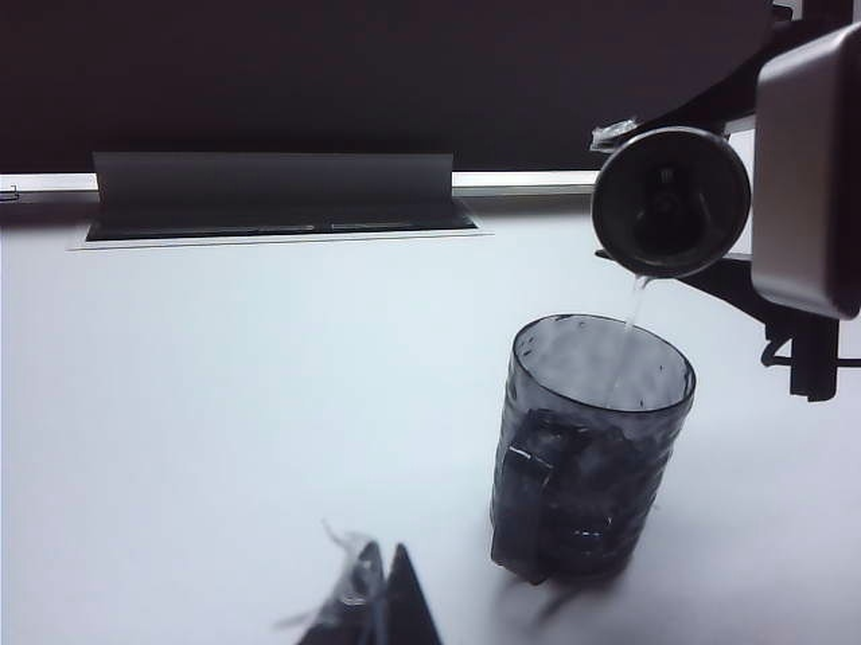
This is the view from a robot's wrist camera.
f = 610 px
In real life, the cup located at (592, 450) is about 12.2 cm long.
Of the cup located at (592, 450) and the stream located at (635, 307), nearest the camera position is the cup.
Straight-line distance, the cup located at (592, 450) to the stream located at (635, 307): 30.6 cm.
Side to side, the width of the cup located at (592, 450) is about 7.0 cm.
